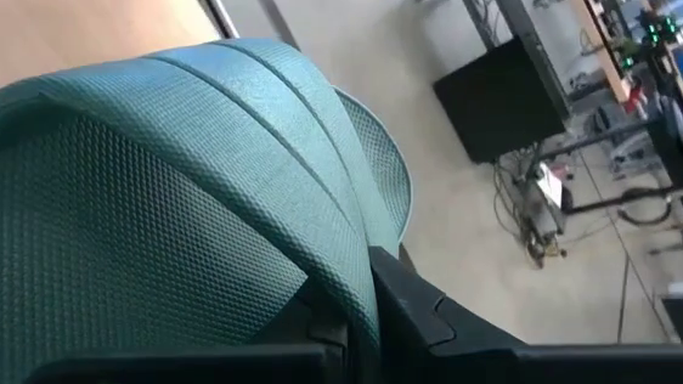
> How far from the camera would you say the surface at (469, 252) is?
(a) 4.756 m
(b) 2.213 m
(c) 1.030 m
(b) 2.213 m
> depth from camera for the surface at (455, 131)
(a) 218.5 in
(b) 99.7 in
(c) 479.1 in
(b) 99.7 in
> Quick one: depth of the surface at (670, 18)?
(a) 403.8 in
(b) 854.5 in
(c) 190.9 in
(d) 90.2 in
(d) 90.2 in
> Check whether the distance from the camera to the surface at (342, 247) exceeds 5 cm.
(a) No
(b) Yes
(b) Yes
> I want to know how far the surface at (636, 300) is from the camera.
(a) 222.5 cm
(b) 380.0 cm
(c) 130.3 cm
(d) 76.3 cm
(b) 380.0 cm
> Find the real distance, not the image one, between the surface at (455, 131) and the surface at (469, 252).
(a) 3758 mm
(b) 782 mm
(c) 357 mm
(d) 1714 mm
(b) 782 mm
